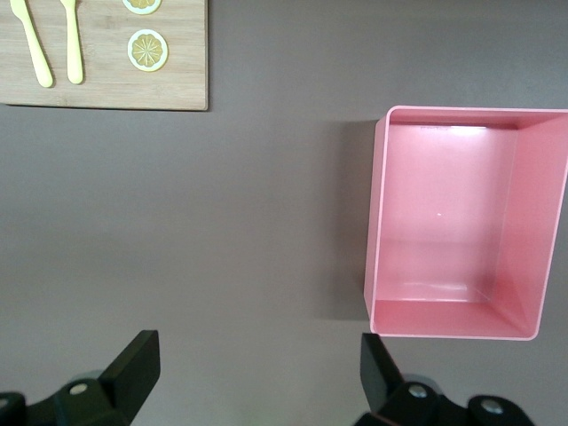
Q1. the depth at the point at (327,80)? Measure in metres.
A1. Approximately 0.519 metres.

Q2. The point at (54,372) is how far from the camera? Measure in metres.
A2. Approximately 0.637 metres.

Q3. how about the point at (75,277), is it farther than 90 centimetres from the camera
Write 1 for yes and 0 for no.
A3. 0

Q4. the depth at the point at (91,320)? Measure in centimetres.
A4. Approximately 61.3 centimetres.

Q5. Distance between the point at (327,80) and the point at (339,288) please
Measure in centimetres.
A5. Approximately 33.8 centimetres.

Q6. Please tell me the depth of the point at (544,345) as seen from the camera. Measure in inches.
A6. Approximately 23.3 inches.

